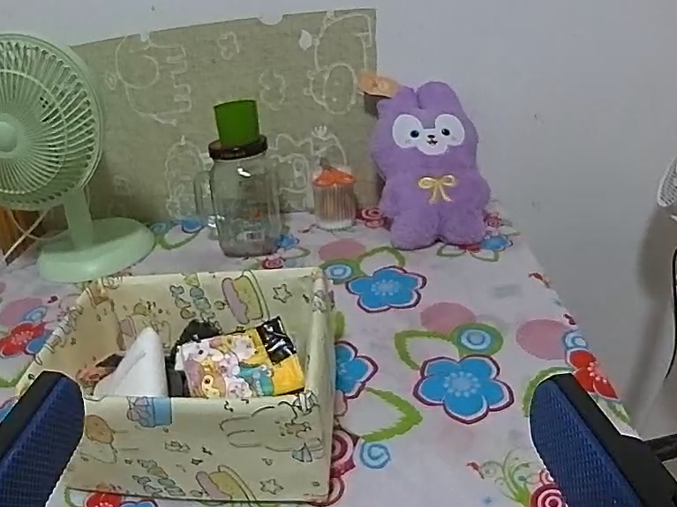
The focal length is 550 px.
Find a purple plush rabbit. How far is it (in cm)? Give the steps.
Pixel: (432, 171)
Edge pixels: (379, 175), (477, 161)
Apparent size = √((477 − 379)² + (175 − 161)²) = 99 px
Actual size ≈ 12.5 cm
Distance = focal length × actual size ÷ apparent size = 550 × 12.5 ÷ 99 = 69.4 cm
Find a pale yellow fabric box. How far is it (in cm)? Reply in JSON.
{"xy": [222, 462], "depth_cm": 30.7}
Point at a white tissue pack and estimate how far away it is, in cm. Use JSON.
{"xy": [139, 369], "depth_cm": 33.9}
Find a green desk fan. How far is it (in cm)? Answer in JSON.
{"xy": [28, 149], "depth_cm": 54.6}
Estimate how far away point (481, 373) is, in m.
0.427
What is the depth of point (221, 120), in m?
0.630
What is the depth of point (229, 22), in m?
0.706
